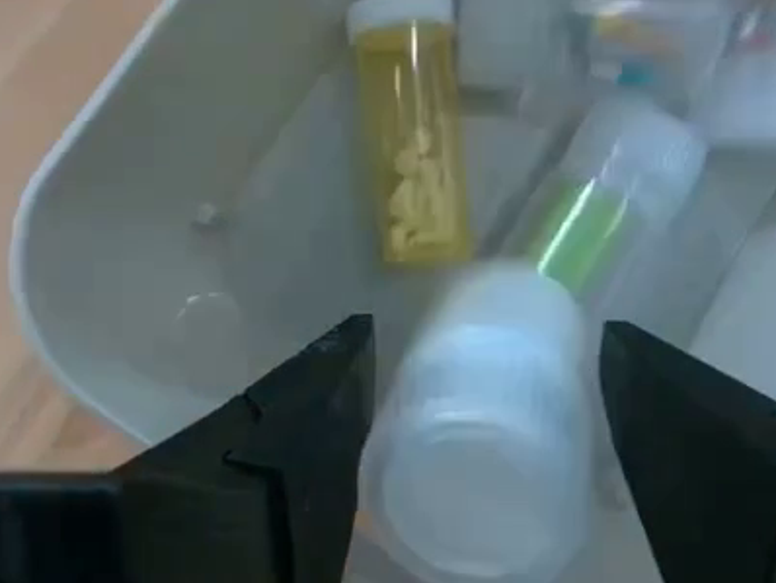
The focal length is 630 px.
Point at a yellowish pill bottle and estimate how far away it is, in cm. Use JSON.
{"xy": [402, 22], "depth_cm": 16.0}
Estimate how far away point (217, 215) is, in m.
0.161
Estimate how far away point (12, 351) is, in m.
0.157
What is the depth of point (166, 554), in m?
0.041
